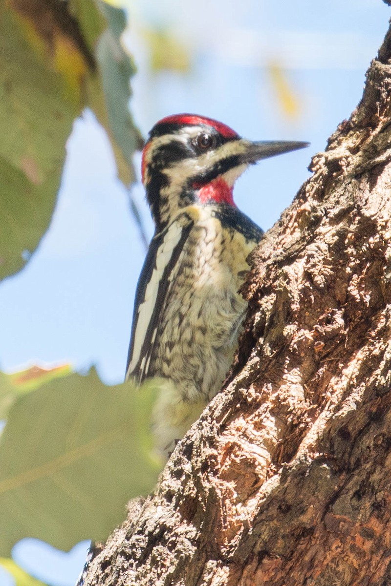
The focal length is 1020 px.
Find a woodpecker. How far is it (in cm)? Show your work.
Pixel: (191, 263)
Opposite edges: (166, 453), (208, 118)
Apparent span = √((208 - 166)² + (453 - 118)²) = 338 px
Actual span ≈ 11.5 cm
Depth = focal length · actual span / apparent span = 1020 · 11.5 / 338 = 34.7 cm
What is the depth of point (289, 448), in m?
0.236
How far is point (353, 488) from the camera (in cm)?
22.9
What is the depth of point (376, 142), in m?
0.251
